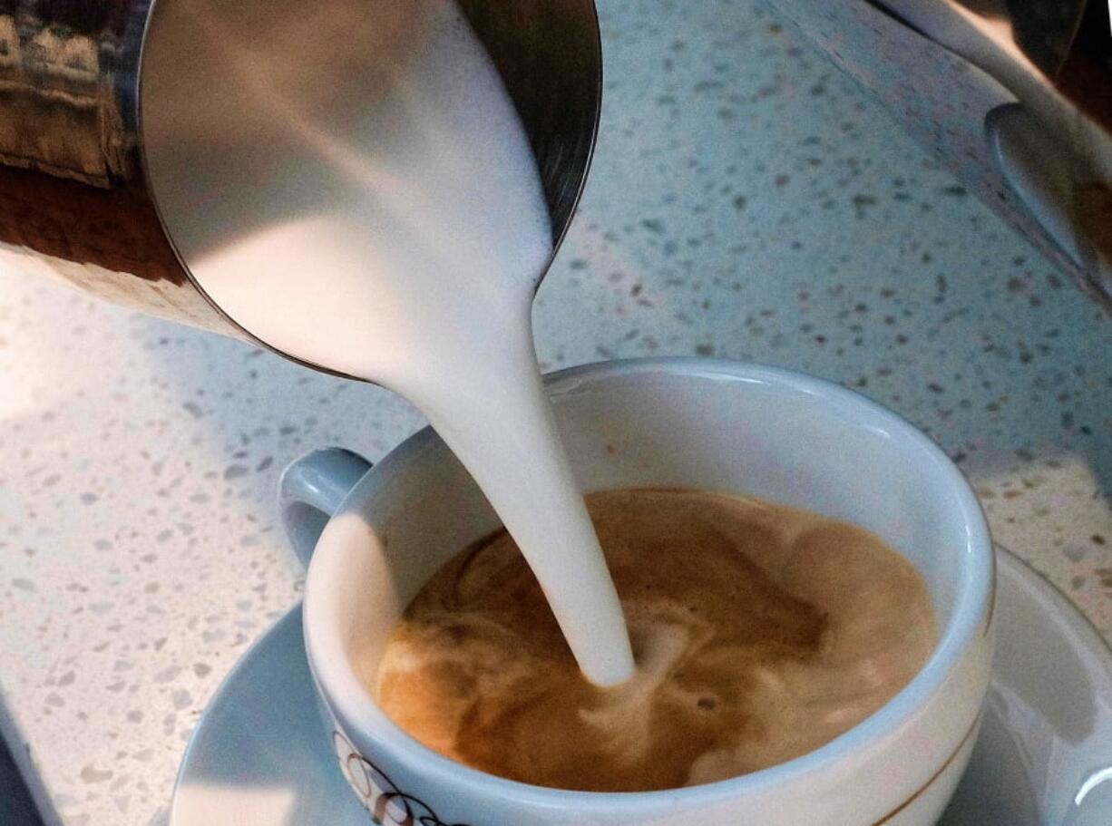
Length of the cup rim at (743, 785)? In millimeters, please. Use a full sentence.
The longest visible dimension of the cup rim at (743, 785) is 91 millimetres.
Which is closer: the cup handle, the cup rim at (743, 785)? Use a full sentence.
In the depth comparison of the cup handle and the cup rim at (743, 785), the closer one is the cup rim.
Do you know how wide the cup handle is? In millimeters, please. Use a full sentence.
In reality, the cup handle is 10 millimetres wide.
